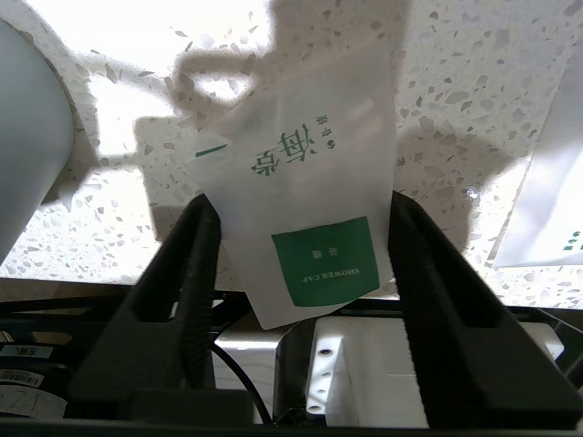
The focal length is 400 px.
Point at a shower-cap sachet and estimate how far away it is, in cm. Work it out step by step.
Position in the image: (307, 206)
Opposite edges: (278, 81), (362, 296)
Size in pixels = sqrt((362 - 278)^2 + (296 - 81)^2) = 231 px
Actual size ≈ 7.5 cm
Distance = focal length * actual size / size in pixels = 400 * 7.5 / 231 = 13.0 cm
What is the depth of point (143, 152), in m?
0.13
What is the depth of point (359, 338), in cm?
30.2
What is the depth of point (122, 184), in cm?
13.7
